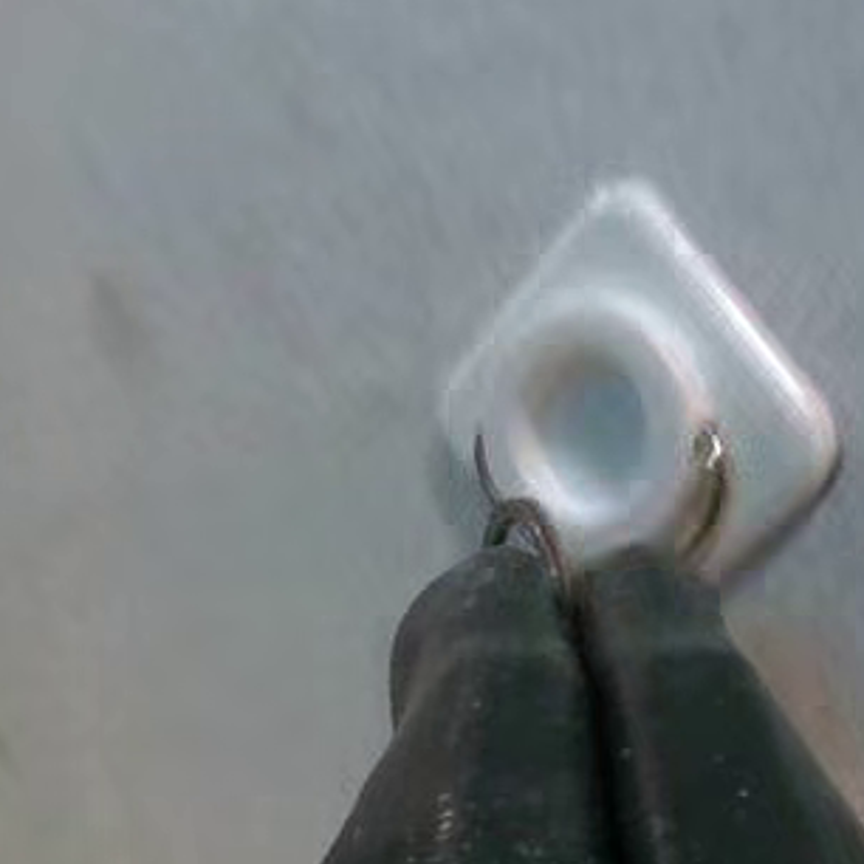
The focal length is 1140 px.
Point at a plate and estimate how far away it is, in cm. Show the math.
Location: (639, 388)
Opposite edges: (556, 529), (743, 299)
Apparent span = √((743 - 556)² + (529 - 299)²) = 296 px
Physical span ≈ 3.3 cm
Distance = focal length × physical span / apparent span = 1140 × 3.3 / 296 = 12.7 cm
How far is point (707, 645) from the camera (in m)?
0.10
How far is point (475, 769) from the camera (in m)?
0.07
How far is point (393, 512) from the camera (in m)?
0.16
